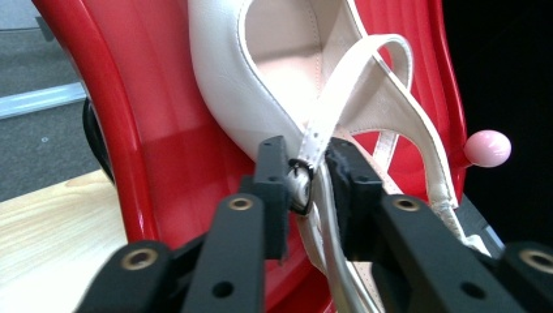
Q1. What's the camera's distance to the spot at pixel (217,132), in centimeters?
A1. 14.6 cm

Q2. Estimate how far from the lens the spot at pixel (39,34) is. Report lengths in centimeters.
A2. 122.0 cm

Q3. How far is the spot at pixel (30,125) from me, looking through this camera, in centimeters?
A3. 104.3 cm

